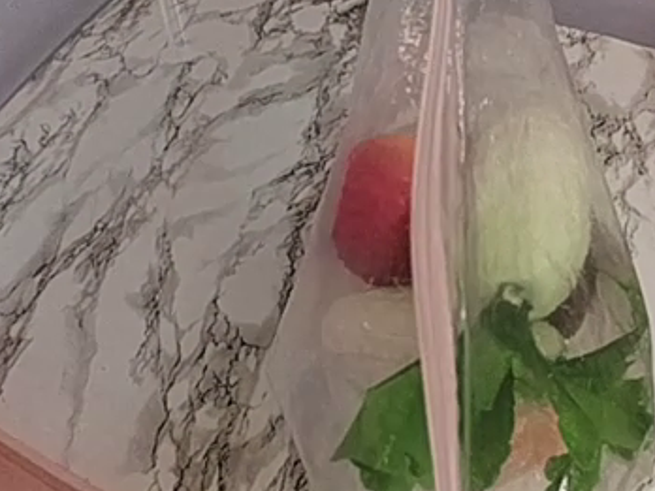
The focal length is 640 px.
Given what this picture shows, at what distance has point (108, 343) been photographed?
0.415m

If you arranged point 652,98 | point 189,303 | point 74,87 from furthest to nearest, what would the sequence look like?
point 74,87 > point 652,98 > point 189,303

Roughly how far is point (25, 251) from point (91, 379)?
14.1 centimetres

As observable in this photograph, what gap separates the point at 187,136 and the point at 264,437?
0.278 meters

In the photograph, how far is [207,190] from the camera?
489mm

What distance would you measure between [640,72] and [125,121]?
0.482 metres

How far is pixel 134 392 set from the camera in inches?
15.42

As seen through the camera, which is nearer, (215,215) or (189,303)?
(189,303)

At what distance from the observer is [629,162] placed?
18.38 inches

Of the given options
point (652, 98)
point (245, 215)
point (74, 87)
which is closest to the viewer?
point (245, 215)

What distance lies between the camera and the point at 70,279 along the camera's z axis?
1.488 feet

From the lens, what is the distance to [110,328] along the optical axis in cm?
42.3

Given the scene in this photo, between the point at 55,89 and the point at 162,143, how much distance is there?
6.91 inches

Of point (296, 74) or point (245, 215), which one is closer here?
point (245, 215)

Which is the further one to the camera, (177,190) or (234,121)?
(234,121)

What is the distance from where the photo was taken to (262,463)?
354 mm

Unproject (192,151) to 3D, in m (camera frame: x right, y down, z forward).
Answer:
(-0.113, -0.077, 0.519)

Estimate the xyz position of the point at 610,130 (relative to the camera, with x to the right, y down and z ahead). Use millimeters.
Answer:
(235, -99, 490)

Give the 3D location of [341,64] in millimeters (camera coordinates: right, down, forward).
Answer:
(10, -166, 572)

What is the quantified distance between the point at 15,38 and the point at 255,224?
393 mm

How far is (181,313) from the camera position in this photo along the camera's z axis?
0.423 meters

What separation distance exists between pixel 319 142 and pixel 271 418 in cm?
23.3

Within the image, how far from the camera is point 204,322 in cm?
41.7
